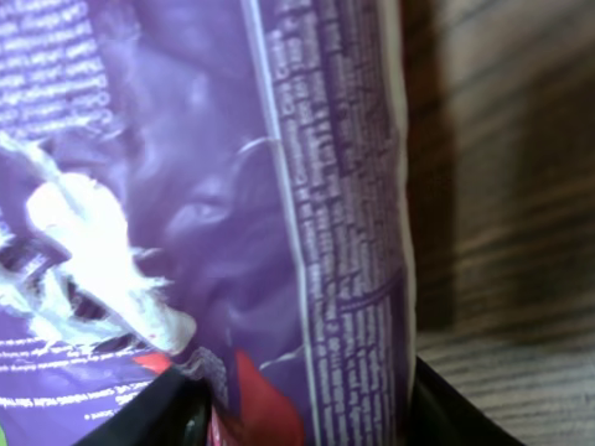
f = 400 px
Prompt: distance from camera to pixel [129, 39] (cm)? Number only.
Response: 6.1

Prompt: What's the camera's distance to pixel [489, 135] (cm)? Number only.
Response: 8.2

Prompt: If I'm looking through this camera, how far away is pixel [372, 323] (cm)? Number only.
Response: 6.5

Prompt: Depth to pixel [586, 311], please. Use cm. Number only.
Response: 8.3

